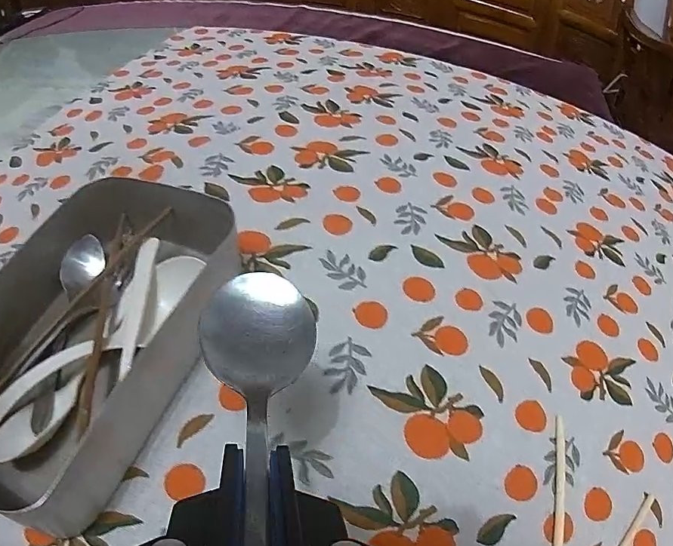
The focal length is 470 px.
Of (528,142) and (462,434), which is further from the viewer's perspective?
(528,142)

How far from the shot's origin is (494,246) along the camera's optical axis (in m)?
0.341

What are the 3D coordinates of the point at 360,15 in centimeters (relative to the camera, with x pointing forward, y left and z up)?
(106.7, -8.7, 66.4)

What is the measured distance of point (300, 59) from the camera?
566mm

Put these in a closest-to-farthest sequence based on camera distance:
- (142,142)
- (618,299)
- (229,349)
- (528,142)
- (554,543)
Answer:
(229,349) → (554,543) → (618,299) → (142,142) → (528,142)

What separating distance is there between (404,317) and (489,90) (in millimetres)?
402

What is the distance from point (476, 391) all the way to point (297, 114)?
1.070 feet

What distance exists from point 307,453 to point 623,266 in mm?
309

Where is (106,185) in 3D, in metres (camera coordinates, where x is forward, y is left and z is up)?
(0.286, 0.152, 0.064)

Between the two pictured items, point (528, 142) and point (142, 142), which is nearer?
point (142, 142)

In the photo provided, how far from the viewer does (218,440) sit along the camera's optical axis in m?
0.224

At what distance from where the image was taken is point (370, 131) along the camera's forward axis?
0.441m

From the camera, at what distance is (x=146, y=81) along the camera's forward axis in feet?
1.709

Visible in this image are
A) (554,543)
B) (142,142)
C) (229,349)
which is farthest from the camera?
(142,142)

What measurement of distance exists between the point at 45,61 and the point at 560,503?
88.6 centimetres

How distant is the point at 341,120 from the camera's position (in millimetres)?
453

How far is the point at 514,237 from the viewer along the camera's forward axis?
1.156 feet

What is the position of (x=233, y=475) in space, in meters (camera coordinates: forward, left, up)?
(0.098, 0.023, -0.047)

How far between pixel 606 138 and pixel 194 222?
0.519 m

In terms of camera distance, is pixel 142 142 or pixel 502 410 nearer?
pixel 502 410

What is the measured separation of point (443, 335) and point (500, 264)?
0.280 feet

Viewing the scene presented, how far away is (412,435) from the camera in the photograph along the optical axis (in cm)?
23.5

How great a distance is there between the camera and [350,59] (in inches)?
22.60
